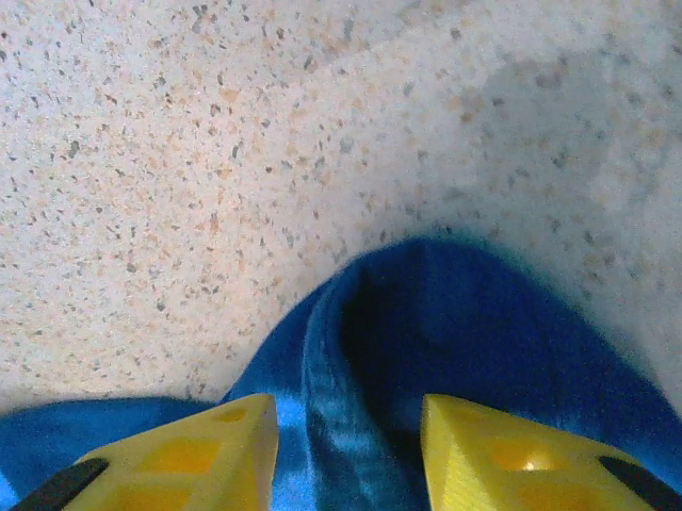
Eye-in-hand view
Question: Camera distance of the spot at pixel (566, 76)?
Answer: 85 mm.

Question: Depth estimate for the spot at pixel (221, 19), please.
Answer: 107 mm.

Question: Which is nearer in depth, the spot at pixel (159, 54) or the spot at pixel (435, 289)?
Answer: The spot at pixel (435, 289).

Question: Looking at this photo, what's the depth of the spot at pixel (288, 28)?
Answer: 102 mm.

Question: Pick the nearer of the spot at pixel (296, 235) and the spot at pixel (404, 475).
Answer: The spot at pixel (404, 475).

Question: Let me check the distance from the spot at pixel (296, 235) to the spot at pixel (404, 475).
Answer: 67 mm.

